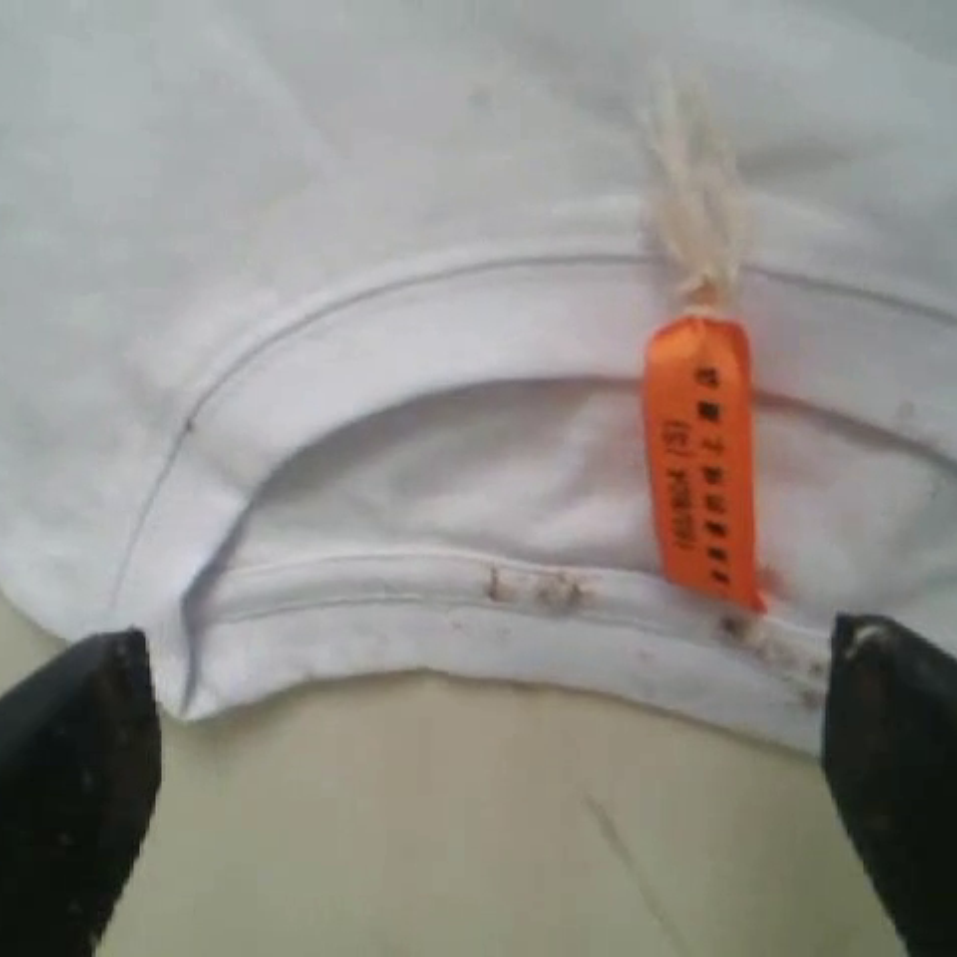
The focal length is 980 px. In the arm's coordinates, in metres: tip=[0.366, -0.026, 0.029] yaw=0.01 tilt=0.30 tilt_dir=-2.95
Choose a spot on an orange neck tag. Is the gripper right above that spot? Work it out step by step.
Orange neck tag: pixel (704, 463)
Spot straight below the gripper: (563, 532)
Gap right in the picture ~ 0.021 m
Gap up in the picture ~ 0.022 m
Picture right, in the arm's axes = (cos(yaw), sin(yaw)) = (cos(0.01), sin(0.01)) = (1.000, 0.010)
Picture up, in the arm's axes = (-sin(yaw), cos(yaw)) = (-0.010, 1.000)
Move = gap right * picture right + gap up * picture up = 0.021 * (1.000, 0.010) + 0.022 * (-0.010, 1.000) = (0.021, 0.022) m
Goal = tip + move = (0.366, -0.026) + (0.021, 0.022) = (0.387, -0.004) m
Length of the move = sqrt(0.021**2 + 0.022**2) = 0.030 m
Lined up (within 0.02 m)? 0.030 >= 0.02, so no
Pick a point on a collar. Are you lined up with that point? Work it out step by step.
Collar: pixel (443, 597)
Spot straight below the gripper: (563, 532)
Gap right in the picture ~ -0.020 m
Gap up in the picture ~ -0.017 m
Picture right, in the arm's axes = (cos(yaw), sin(yaw)) = (cos(0.01), sin(0.01)) = (1.000, 0.010)
Picture up, in the arm's axes = (-sin(yaw), cos(yaw)) = (-0.010, 1.000)
Move = gap right * picture right + gap up * picture up = -0.020 * (1.000, 0.010) + (-0.017) * (-0.010, 1.000) = (-0.020, -0.017) m
Goal = tip + move = (0.366, -0.026) + (-0.020, -0.017) = (0.346, -0.043) m
Length of the move = sqrt((-0.020)**2 + (-0.017)**2) = 0.026 m
Lined up (within 0.02 m)? 0.026 >= 0.02, so no
